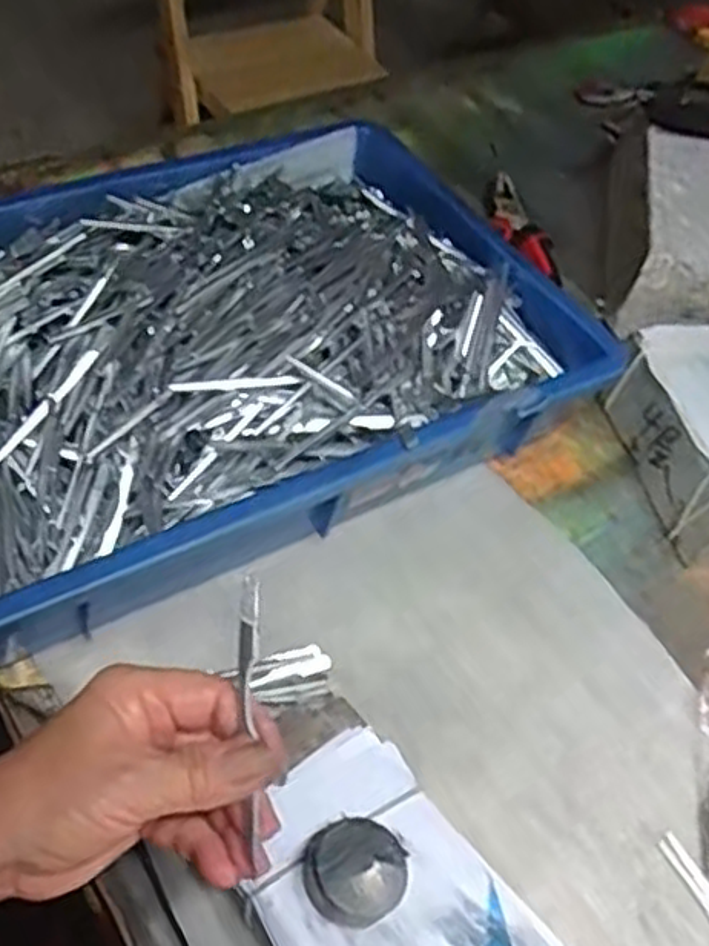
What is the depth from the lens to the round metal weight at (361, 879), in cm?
37.5
